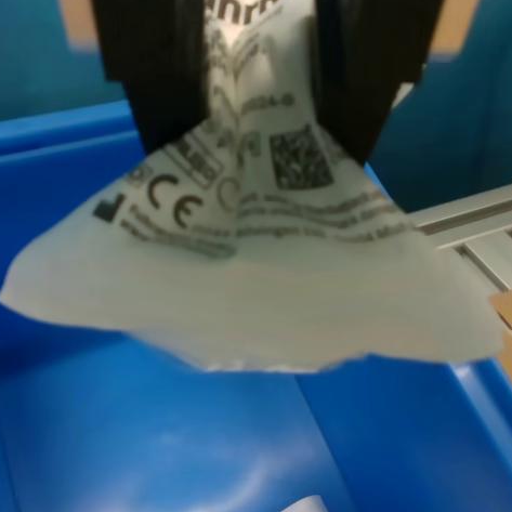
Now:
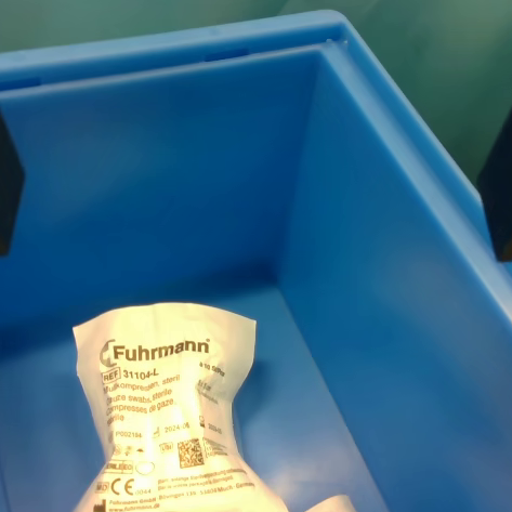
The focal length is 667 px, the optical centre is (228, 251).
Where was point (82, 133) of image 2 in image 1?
[76, 184]
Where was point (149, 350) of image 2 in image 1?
moved
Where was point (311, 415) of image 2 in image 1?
[288, 420]
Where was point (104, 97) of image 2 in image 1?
[95, 154]
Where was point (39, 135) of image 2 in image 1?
[38, 188]
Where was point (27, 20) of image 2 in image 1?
[23, 56]
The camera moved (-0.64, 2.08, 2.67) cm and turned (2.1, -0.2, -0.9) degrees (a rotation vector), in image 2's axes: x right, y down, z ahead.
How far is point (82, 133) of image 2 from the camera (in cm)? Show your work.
Match in image 1: (76, 184)
Lens distortion: small
With the camera's turn undone = (76, 184) rotated by (-2.1, 0.2, 0.9) degrees = (80, 206)
Shift in y = 206 − 133 = 73 px
Pixels from centre = 206 − 251 = -45 px
Depth = (focal length × move down − pixels from centre × move ahead) / shift = (667 × 2.08 − (-45) × 2.67) / 73 = (1387.36 − (-120.15)) / 73 = 1507.51 / 73 = 20.7 cm
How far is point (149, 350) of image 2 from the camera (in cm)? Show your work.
Match in image 1: it moved, so can't triangulate
Depth ≈ 21.5 cm
